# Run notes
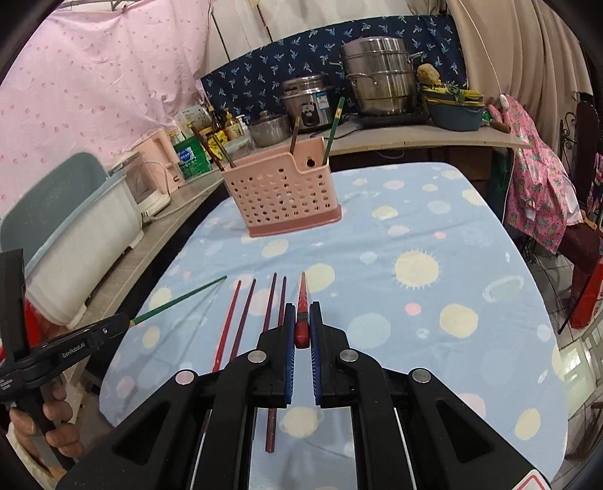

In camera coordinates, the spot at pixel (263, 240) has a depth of 44 cm.
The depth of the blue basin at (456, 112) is 54 cm.
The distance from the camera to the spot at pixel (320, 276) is 33 cm.
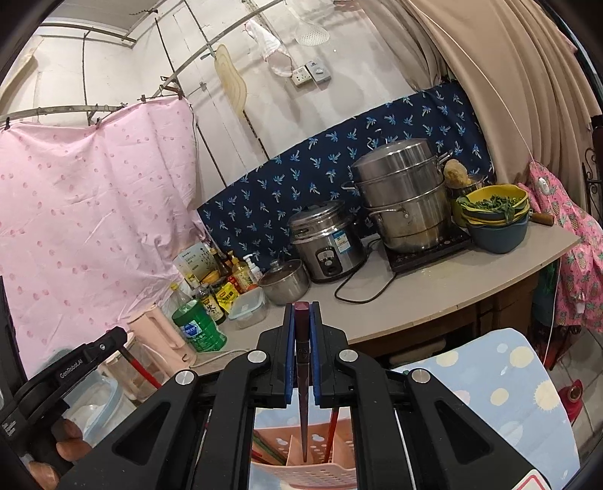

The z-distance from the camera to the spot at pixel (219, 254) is 117 cm.
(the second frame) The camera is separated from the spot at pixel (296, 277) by 84 cm.
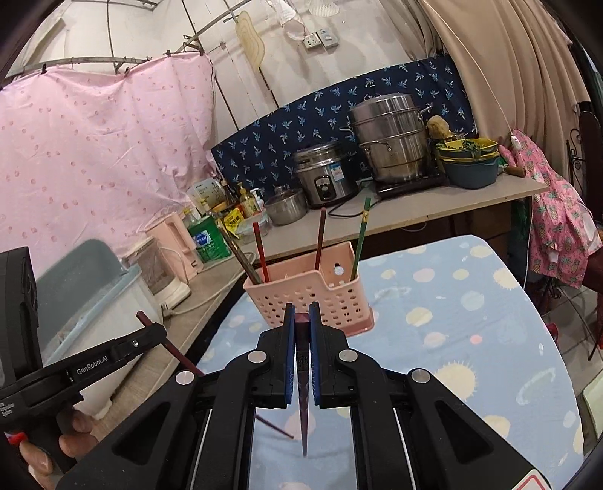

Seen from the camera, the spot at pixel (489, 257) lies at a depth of 37 cm.
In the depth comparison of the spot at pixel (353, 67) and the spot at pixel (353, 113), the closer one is the spot at pixel (353, 113).
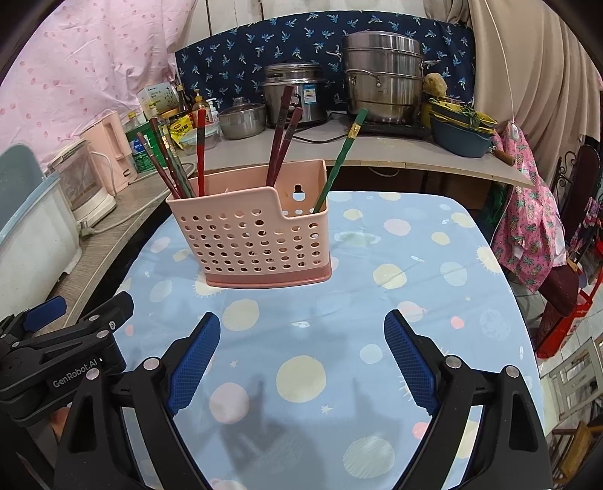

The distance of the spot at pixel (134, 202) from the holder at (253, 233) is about 41 cm.
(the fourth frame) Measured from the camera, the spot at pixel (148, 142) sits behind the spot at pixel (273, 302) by 27 cm.
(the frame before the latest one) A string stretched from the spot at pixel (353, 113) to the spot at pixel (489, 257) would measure 67 cm.
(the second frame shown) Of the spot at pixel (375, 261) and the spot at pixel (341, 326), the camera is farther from the spot at pixel (375, 261).
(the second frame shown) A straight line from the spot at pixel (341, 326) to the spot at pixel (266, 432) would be 37 cm long.
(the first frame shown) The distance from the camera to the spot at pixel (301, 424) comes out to 18 cm.
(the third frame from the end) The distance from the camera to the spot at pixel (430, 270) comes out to 62 cm.
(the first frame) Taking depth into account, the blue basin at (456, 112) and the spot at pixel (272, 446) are 92 cm apart.
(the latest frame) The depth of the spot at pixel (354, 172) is 60 cm.
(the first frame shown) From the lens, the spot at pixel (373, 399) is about 5 cm away.
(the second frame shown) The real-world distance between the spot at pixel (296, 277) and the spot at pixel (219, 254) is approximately 53 cm.
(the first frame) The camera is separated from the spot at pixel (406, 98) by 67 cm.
